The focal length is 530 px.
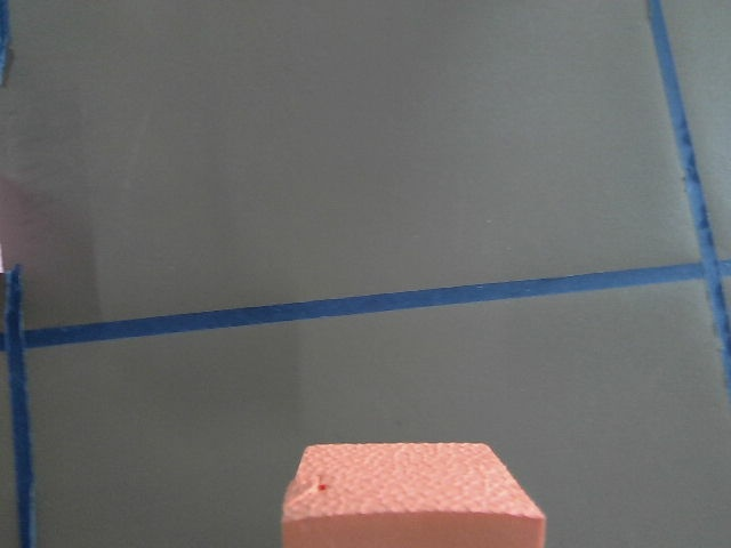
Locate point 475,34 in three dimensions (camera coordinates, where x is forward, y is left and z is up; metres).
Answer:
(0.321, -0.066, 0.147)

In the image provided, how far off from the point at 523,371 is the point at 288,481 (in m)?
0.143

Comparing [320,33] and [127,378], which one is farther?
[320,33]

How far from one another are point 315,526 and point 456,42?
30.1 cm

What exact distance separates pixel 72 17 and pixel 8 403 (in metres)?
0.222

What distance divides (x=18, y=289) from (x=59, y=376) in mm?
53

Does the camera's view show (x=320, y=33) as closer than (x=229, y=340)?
No

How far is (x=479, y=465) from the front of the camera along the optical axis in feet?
0.350

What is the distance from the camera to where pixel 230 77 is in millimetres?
310

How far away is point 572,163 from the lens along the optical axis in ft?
1.034

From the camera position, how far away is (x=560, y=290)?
1.003 ft

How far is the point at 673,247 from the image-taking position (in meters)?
0.312

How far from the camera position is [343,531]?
8.9cm

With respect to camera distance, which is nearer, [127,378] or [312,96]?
[127,378]

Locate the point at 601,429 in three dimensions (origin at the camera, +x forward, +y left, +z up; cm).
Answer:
(29.7, -13.2, -8.6)

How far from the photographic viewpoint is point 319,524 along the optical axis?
0.292 ft

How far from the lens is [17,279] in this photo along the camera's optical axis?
11.43 inches

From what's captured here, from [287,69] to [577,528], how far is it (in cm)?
30.7

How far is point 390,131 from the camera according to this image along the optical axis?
1.021 ft

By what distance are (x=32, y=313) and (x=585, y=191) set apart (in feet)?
1.049

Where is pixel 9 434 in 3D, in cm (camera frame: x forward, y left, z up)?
(28.1, 18.9, -8.4)
